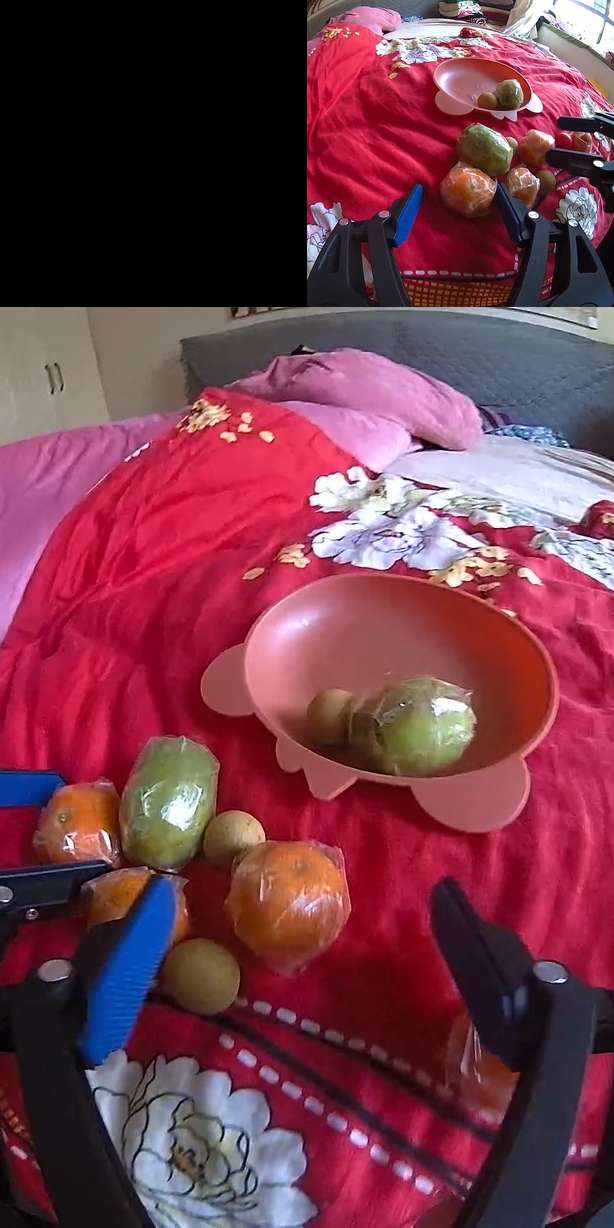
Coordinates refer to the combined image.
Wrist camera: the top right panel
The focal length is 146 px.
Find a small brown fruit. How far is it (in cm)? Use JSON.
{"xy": [487, 100], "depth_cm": 17.6}
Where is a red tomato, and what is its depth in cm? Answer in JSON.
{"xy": [563, 140], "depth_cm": 15.5}
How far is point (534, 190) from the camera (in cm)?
10.8
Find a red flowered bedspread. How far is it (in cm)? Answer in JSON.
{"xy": [363, 123], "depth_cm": 16.3}
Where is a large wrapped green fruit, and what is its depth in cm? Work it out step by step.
Location: (484, 149)
Edges: (459, 135), (510, 163)
Span in pixels = √((510 − 459)² + (163 − 135)²) = 58 px
Actual span ≈ 5.2 cm
Depth = focal length × actual span / span in pixels = 146 × 5.2 / 58 = 13.1 cm
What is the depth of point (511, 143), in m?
0.145
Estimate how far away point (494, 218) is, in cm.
11.0
